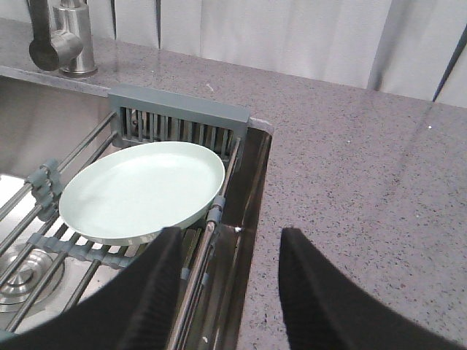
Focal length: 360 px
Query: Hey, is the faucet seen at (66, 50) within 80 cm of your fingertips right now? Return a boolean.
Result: true
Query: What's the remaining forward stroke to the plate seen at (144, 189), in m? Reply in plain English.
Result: Along where the gripper points, the separation between its tips and the plate seen at (144, 189) is 0.290 m.
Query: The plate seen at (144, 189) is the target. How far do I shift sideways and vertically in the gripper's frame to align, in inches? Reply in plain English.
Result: To center the plate seen at (144, 189) on the tool axis, the gripper moves 4.0 in to the left and 4.4 in down.
